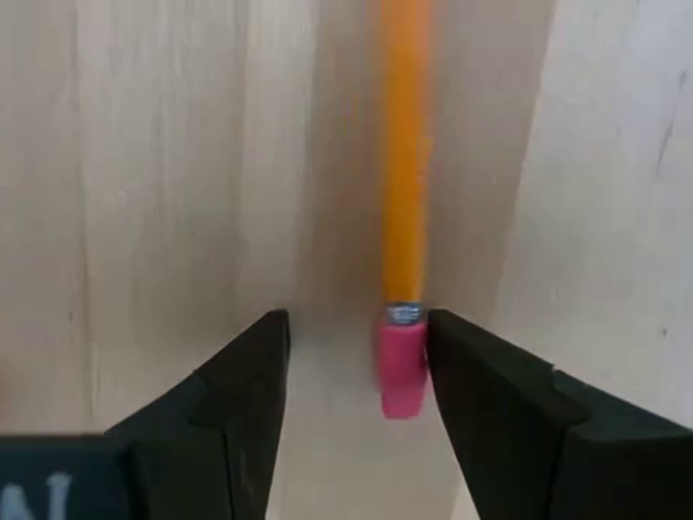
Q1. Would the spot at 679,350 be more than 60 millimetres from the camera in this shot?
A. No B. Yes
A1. B

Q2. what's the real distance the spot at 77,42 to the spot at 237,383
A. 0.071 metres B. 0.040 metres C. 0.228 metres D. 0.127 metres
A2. A

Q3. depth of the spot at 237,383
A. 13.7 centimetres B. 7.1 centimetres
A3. B

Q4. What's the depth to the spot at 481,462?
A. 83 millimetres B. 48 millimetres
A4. A

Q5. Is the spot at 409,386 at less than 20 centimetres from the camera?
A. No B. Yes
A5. B

